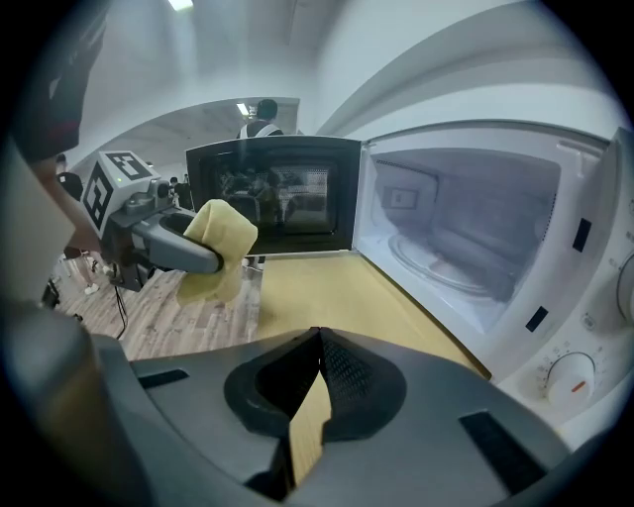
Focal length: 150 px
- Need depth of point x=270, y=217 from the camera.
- 0.303 m or so.
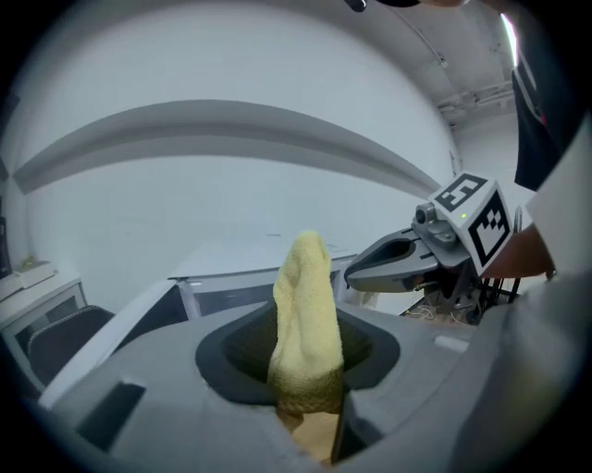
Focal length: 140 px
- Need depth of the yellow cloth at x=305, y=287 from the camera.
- 0.084 m or so.
